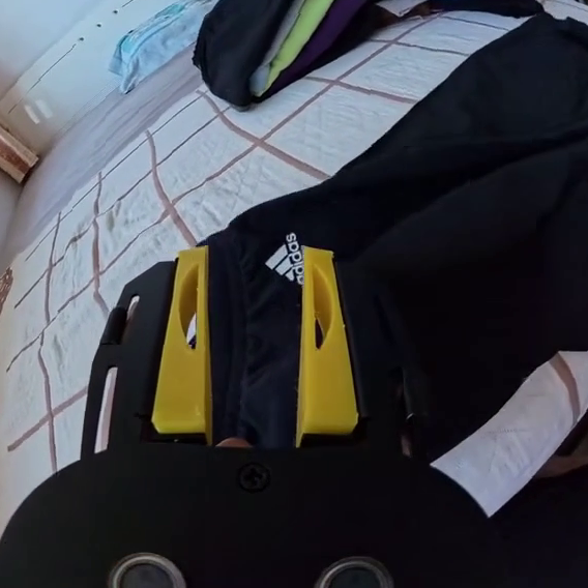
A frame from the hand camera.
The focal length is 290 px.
The camera is separated from the point at (31,417) by 15.4 in.
The point at (149,128) lies at roughly 29.0 in from the camera.
The range from the camera to the point at (337,37) is 19.3 in.
When the point at (322,404) and the point at (262,133) are compared by camera distance, the farther is the point at (262,133).
Of the point at (148,134) and the point at (356,381), the lower depth value goes to the point at (356,381).
distance from the point at (148,134) to the point at (322,404) is roughly 37.0 in
